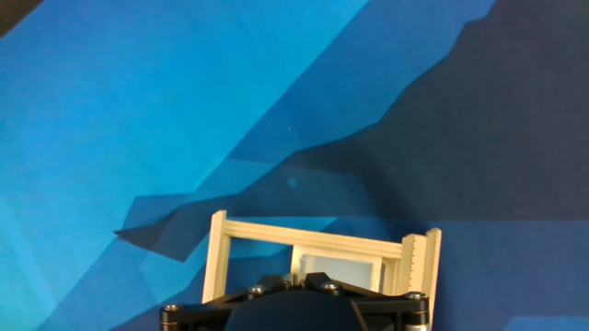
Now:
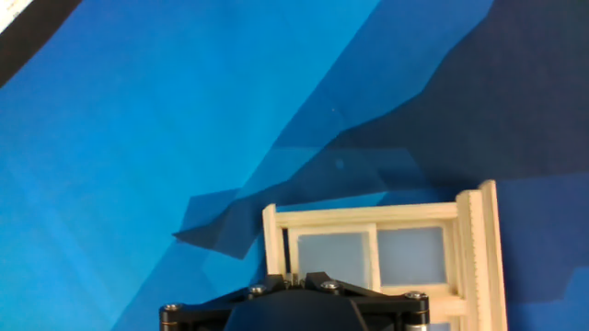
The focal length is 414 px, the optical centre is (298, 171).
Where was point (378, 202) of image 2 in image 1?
[325, 227]
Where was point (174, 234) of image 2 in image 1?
[115, 232]
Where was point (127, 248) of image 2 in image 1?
[69, 238]
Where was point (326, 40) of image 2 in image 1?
[293, 57]
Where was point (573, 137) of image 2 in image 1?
[528, 187]
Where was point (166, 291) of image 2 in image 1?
[103, 287]
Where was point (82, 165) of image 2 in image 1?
[35, 149]
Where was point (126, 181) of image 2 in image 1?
[76, 171]
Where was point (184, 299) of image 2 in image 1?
[119, 297]
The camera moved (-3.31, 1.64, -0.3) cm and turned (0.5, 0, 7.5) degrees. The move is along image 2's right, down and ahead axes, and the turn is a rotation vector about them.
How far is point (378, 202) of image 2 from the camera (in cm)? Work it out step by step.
Same point in image 1: (325, 227)
Lens distortion: small
Corrected for the turn = (325, 227) rotated by (-0.5, 0, -7.5) degrees = (332, 227)
Disparity in x = 332 − 378 = -46 px
Pixels from centre = 332 − 298 = 34 px
Depth = (focal length × move right − pixels from centre × move ahead) ÷ disparity = (414 × (-3.31) − 34 × (-0.3)) ÷ (-46) = (-1370.34 − (-10.2)) ÷ (-46) = -1360.14 ÷ (-46) = 29.6 cm
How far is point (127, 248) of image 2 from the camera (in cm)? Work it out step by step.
Same point in image 1: (69, 238)
Lens distortion: small
Corrected for the turn = (69, 238) rotated by (-0.5, 0, -7.5) degrees = (80, 271)
Disparity in x = 80 − 127 = -47 px
Pixels from centre = 80 − 298 = -218 px
Depth = (focal length × move right − pixels from centre × move ahead) ÷ disparity = (414 × (-3.31) − (-218) × (-0.3)) ÷ (-47) = (-1370.34 − 65.4) ÷ (-47) = -1435.74 ÷ (-47) = 30.5 cm
